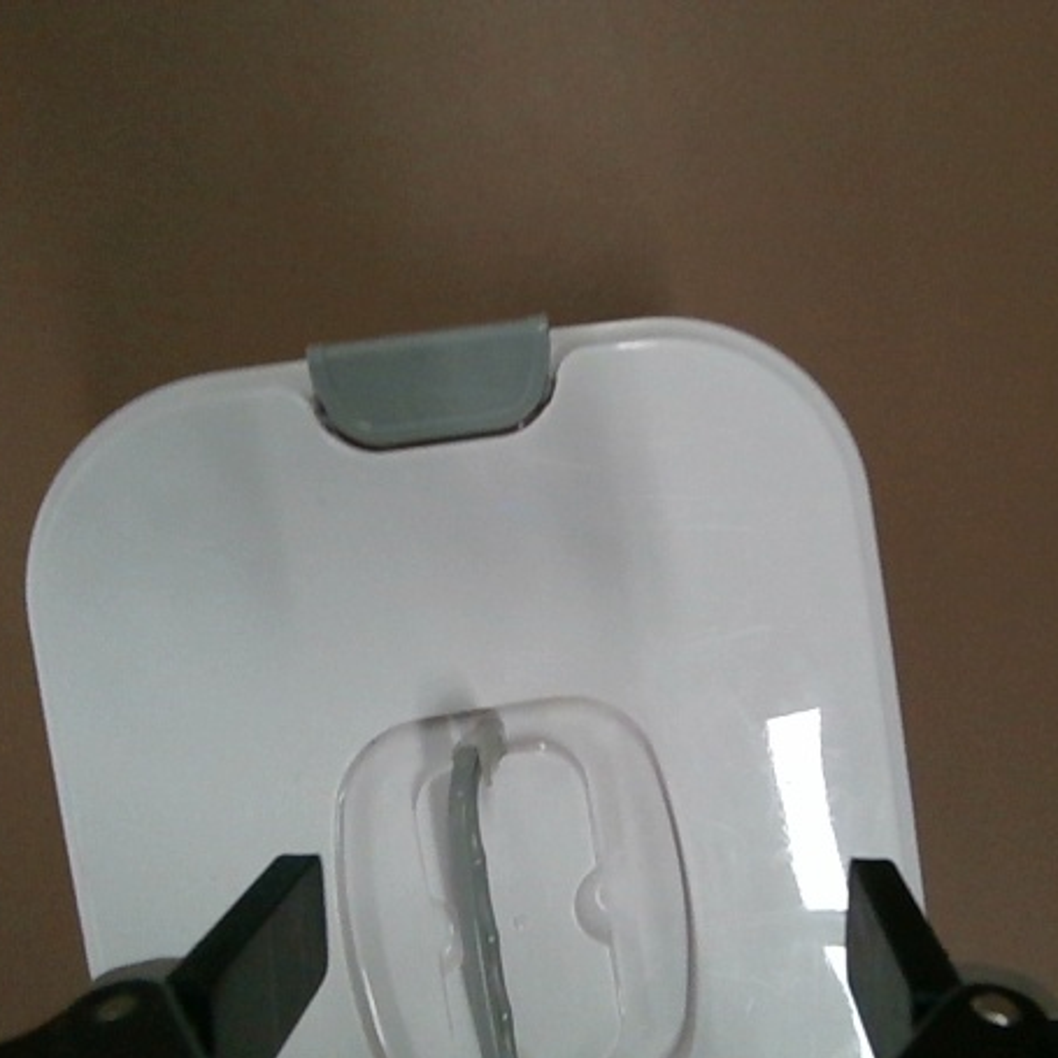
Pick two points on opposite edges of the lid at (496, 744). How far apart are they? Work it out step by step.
True size ≈ 23.3 cm
Endpoints: (62, 798), (895, 695)
Apparent size = √((895 - 62)² + (798 - 695)²) = 839 px
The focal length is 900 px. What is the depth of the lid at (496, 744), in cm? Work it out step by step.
Distance from the camera = focal length × true size / apparent size = 900 × 23.3 / 839 = 25.0 cm
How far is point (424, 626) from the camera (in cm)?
24.6
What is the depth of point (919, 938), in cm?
12.2
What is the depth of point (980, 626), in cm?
42.9
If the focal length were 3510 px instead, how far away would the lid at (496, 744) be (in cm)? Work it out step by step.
Distance from the camera = focal length × true size / apparent size = 3510 × 23.3 / 839 = 97.5 cm
